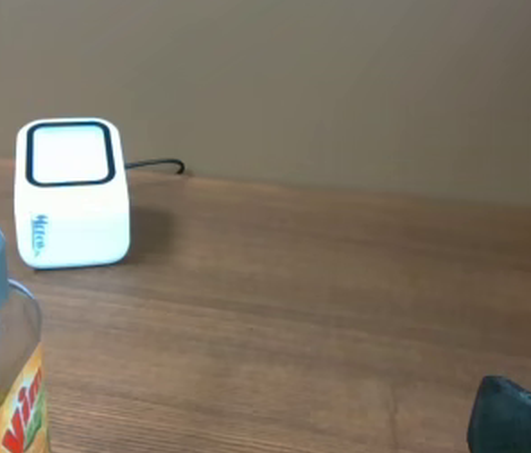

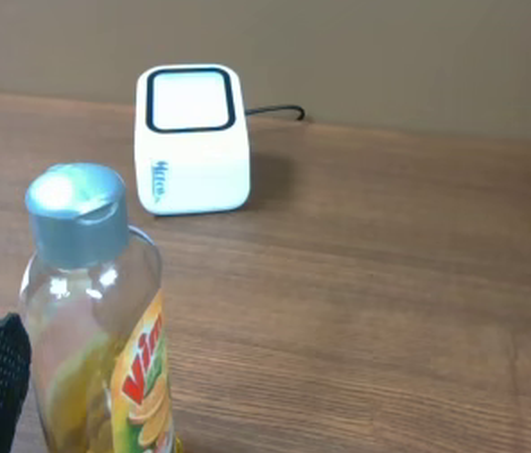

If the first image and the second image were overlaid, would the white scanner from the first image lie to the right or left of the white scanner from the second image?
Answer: left
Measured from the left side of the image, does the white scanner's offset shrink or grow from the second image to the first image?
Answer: shrink
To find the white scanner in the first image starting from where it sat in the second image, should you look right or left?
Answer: left
